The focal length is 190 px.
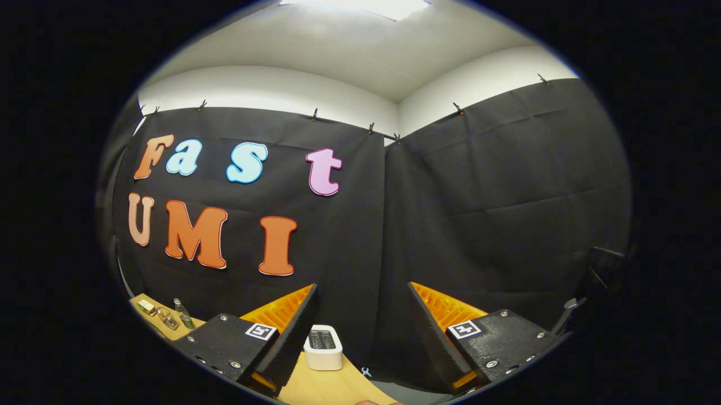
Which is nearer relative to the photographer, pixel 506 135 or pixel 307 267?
pixel 506 135

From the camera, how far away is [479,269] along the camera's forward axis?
18.61 inches

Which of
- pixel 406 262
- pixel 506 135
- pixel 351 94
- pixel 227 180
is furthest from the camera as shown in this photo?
pixel 351 94

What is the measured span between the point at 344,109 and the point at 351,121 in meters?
0.167

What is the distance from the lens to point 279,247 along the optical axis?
0.682 metres

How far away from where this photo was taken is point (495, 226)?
45.8 cm

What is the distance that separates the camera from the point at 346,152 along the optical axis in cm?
87.3

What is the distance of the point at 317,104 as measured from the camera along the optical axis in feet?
4.423

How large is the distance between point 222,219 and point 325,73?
6.120 feet

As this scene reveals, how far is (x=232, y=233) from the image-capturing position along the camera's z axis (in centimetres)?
59.8

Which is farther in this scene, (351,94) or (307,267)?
(351,94)

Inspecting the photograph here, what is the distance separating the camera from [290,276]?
2.213 ft

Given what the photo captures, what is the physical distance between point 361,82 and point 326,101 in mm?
532

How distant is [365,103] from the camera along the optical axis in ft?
5.169

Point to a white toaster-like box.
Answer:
[323, 347]

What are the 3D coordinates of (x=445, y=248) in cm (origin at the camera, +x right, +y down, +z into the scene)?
(32.0, 17.9, 61.8)

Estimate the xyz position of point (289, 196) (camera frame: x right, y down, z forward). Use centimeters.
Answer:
(-30.7, -5.1, 72.8)

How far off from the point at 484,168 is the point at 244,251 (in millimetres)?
996
